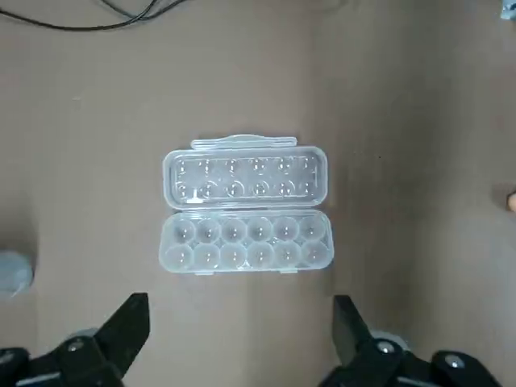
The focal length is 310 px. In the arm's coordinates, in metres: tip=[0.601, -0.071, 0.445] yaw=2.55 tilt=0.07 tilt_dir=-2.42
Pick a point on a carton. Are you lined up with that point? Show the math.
Carton: pixel (246, 207)
Where the gripper would land: (254, 211)
Error right in the image ≈ -0.017 m
Error up in the image ≈ 0.007 m
Image right, in the arm's axes = (cos(yaw), sin(yaw)) = (cos(2.55), sin(2.55)) = (-0.830, 0.558)
Image up, in the arm's axes = (-sin(yaw), cos(yaw)) = (-0.558, -0.830)
Move = error right × image right + error up × image up = -0.017 × (-0.830, 0.558) + 0.007 × (-0.558, -0.830) = (0.010, -0.015) m
Target = tip + move = (0.601, -0.071) + (0.010, -0.015) = (0.611, -0.086) m
Length of the move = √(0.010² + (-0.015)²) = 0.018 m
Lined up (within 0.02 m)? 0.018 < 0.02, so yes
